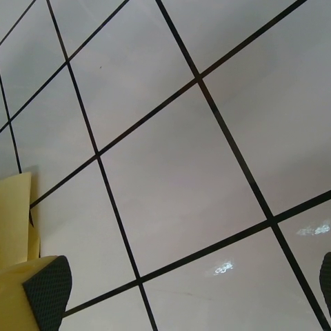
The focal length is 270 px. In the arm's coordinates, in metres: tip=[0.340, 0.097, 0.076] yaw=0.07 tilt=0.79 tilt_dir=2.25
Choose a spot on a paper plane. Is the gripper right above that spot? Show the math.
Paper plane: at (0, 217)
Spot straight below the gripper: (254, 246)
Error right in the image ≈ -0.242 m
Error up in the image ≈ 0.017 m
Image right, in the arm's axes = (cos(yaw), sin(yaw)) = (cos(0.07), sin(0.07)) = (0.998, 0.070)
Image up, in the arm's axes = (-sin(yaw), cos(yaw)) = (-0.070, 0.998)
Move = error right * image right + error up * image up = -0.242 * (0.998, 0.070) + 0.017 * (-0.070, 0.998) = (-0.243, 0.000) m
Target = tip + move = (0.340, 0.097) + (-0.243, 0.000) = (0.097, 0.097) m
Length of the move = sqrt((-0.243)^2 + 0.000^2) = 0.243 m
Lined up (within 0.02 m)? 0.243 >= 0.02, so no
